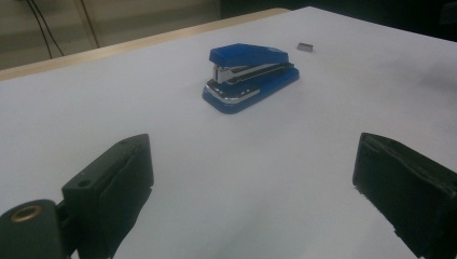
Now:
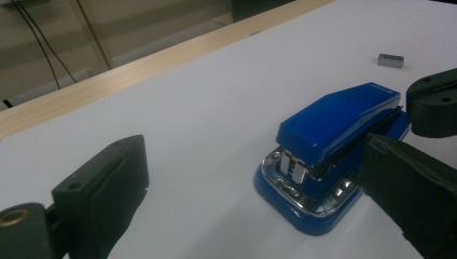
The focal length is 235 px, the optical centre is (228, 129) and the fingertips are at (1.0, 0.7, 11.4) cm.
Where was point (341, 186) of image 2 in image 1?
[244, 90]
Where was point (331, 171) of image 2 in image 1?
[240, 82]
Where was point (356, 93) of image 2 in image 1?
[257, 46]
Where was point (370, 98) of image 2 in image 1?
[263, 48]
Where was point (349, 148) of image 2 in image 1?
[253, 74]
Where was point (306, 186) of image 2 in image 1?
[224, 87]
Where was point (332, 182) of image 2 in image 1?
[240, 89]
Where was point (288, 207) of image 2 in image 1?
[217, 102]
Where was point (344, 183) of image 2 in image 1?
[246, 90]
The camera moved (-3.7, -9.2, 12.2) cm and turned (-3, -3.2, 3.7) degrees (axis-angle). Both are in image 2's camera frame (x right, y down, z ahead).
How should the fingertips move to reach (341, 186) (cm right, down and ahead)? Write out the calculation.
Match in image 1: (244, 90)
Lens distortion: small
Corrected for the turn = (244, 90) rotated by (3, 3.2, -3.7) degrees = (254, 76)
Disparity in y = 76 - 186 = -110 px
Pixels from centre = 76 - 129 = -53 px
Depth = (focal length × move down - pixels from centre × move ahead) / disparity = (235 × (-9.2) - (-53) × 12.2) / (-110) = (-2162 - (-646.6)) / (-110) = -1515.4 / (-110) = 13.8 cm
Right of the camera = (x - centre x) × depth / focal length = (341 - 228) × 13.8 / 235 = 6.6 cm
Down from the camera = (y - centre y) × depth / focal length = (186 - 129) × 13.8 / 235 = 3.3 cm
Offset = (right, down, depth) - fingertips = (6.6, 3.3, 13.8) - (1.0, 0.7, 11.4) = (5.6, 2.6, 2.4) cm
Is that point where the fingertips would close? no
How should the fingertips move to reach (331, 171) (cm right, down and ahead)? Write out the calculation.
Match in image 1: (240, 82)
Lens distortion: small
Corrected for the turn = (240, 82) rotated by (3, 3.2, -3.7) degrees = (250, 68)
Disparity in y = 68 - 171 = -103 px
Pixels from centre = 68 - 129 = -61 px
Depth = (focal length × move down - pixels from centre × move ahead) / disparity = (235 × (-9.2) - (-61) × 12.2) / (-103) = (-2162 - (-744.2)) / (-103) = -1417.8 / (-103) = 13.8 cm
Right of the camera = (x - centre x) × depth / focal length = (331 - 228) × 13.8 / 235 = 6.0 cm
Down from the camera = (y - centre y) × depth / focal length = (171 - 129) × 13.8 / 235 = 2.5 cm
Offset = (right, down, depth) - fingertips = (6.0, 2.5, 13.8) - (1.0, 0.7, 11.4) = (5.0, 1.8, 2.4) cm
Is that point where the fingertips would close? no
